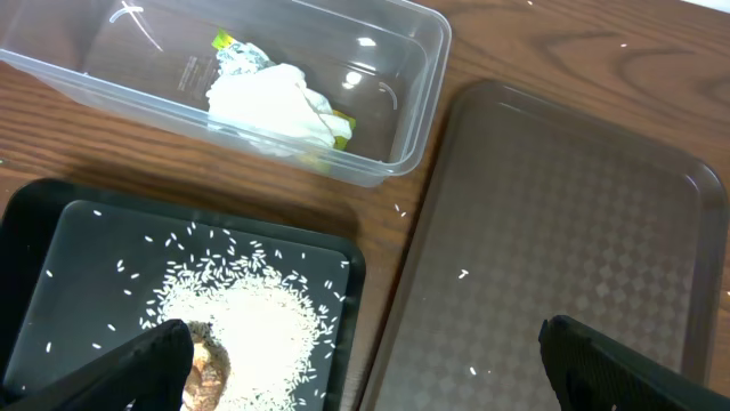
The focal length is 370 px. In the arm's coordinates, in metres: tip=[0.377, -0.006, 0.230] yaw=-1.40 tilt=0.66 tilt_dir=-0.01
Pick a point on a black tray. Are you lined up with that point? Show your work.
Black tray: pixel (70, 241)
Going straight down, the gripper lands at: (328, 295)
Error right in the image ≈ -0.218 m
Error up in the image ≈ 0.043 m
Image right, in the arm's axes = (cos(yaw), sin(yaw)) = (cos(-1.40), sin(-1.40)) = (0.170, -0.985)
Image up, in the arm's axes = (-sin(yaw), cos(yaw)) = (0.985, 0.170)
Move = error right * image right + error up * image up = -0.218 * (0.170, -0.985) + 0.043 * (0.985, 0.170) = (0.005, 0.222) m
Goal = tip + move = (0.377, -0.006) + (0.005, 0.222) = (0.382, 0.216) m
Length of the move = sqrt(0.005^2 + 0.222^2) = 0.222 m
Lined up (within 0.02 m)? 0.222 >= 0.02, so no
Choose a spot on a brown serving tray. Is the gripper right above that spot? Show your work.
Brown serving tray: pixel (576, 211)
Going straight down, the gripper lands at: (328, 295)
Error right in the image ≈ 0.243 m
Error up in the image ≈ 0.082 m
Image right, in the arm's axes = (cos(yaw), sin(yaw)) = (cos(-1.40), sin(-1.40)) = (0.170, -0.985)
Image up, in the arm's axes = (-sin(yaw), cos(yaw)) = (0.985, 0.170)
Move = error right * image right + error up * image up = 0.243 * (0.170, -0.985) + 0.082 * (0.985, 0.170) = (0.122, -0.225) m
Goal = tip + move = (0.377, -0.006) + (0.122, -0.225) = (0.499, -0.231) m
Length of the move = sqrt(0.122^2 + (-0.225)^2) = 0.256 m
Lined up (within 0.02 m)? 0.256 >= 0.02, so no
